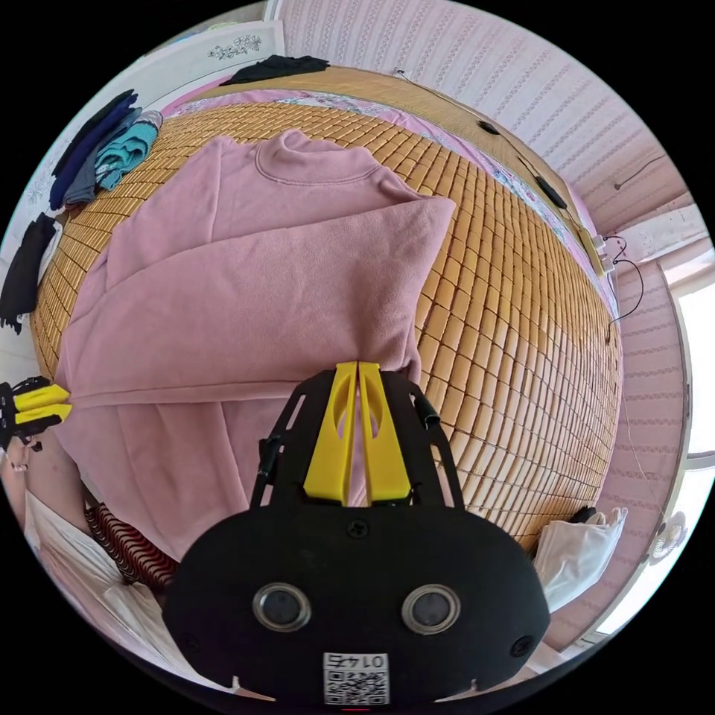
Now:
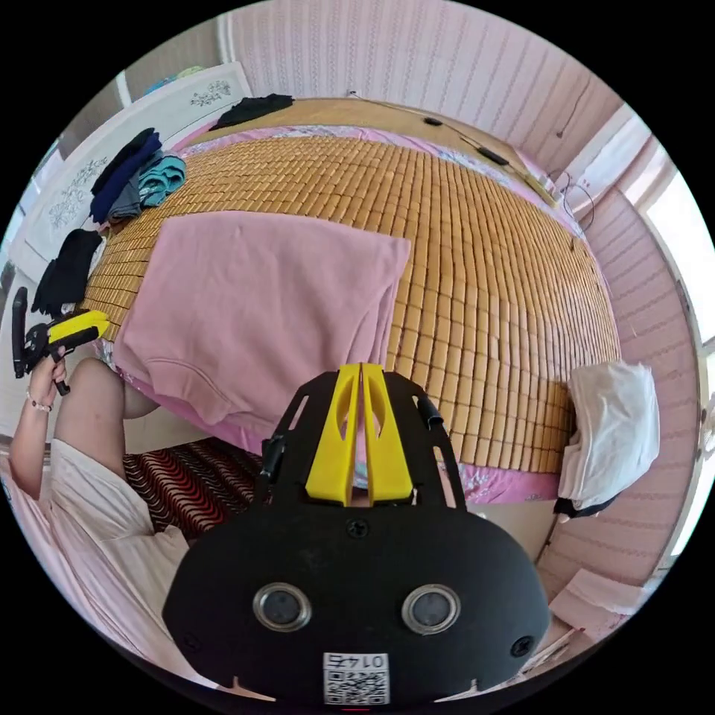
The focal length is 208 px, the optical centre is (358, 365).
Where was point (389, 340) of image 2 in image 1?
hidden
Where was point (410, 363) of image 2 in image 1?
hidden
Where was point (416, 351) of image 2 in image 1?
hidden
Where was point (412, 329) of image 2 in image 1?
hidden
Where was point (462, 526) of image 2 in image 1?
on the gripper
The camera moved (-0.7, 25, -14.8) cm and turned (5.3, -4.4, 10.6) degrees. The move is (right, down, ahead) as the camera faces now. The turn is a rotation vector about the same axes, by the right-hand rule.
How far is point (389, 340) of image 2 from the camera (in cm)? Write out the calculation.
Match in image 1: hidden, so can't triangulate
Depth by eye ≈ 33.3 cm
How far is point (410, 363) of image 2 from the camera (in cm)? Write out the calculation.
Match in image 1: hidden, so can't triangulate
Depth by eye ≈ 32.8 cm
